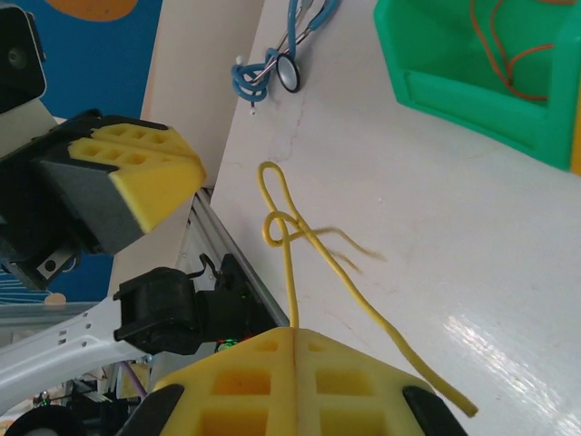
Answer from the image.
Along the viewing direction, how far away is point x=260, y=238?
Its depth is about 45.7 centimeters.
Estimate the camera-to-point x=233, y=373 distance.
It's about 7.2 centimeters away.
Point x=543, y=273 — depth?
That's 18.9 centimeters.
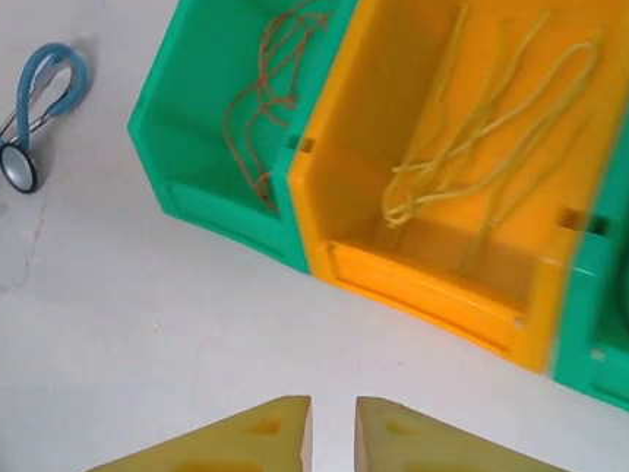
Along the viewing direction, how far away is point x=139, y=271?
Its depth is about 40.6 centimeters.
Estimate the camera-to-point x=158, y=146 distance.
It's about 33.2 centimeters away.
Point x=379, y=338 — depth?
That's 30.4 centimeters.
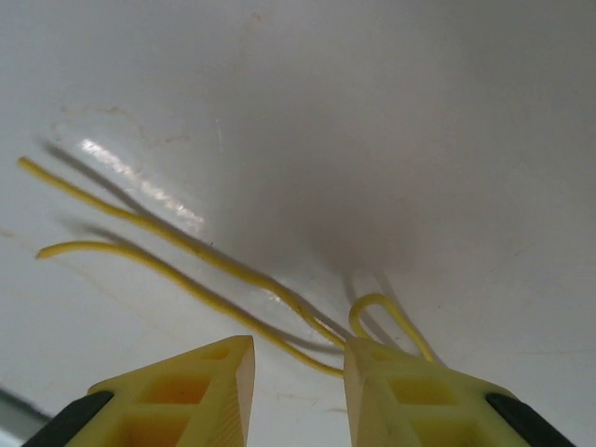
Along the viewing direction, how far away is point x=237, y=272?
Its depth is about 11.3 centimeters.
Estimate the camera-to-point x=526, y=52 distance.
It's about 9.5 centimeters away.
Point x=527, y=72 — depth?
That's 9.7 centimeters.
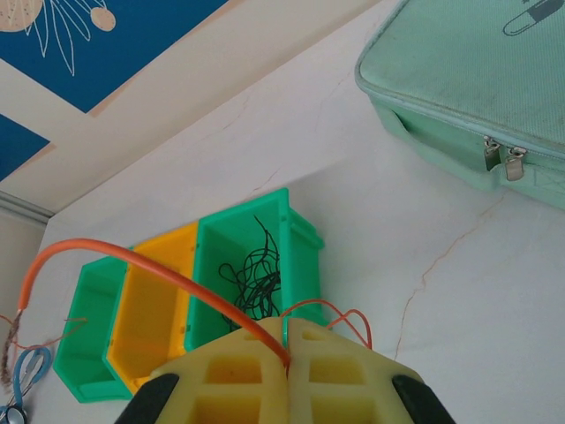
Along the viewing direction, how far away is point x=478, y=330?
Its depth is about 27.0 centimeters.
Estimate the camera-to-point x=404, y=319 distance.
It's about 30.5 centimeters away.
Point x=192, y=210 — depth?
That's 55.0 centimeters.
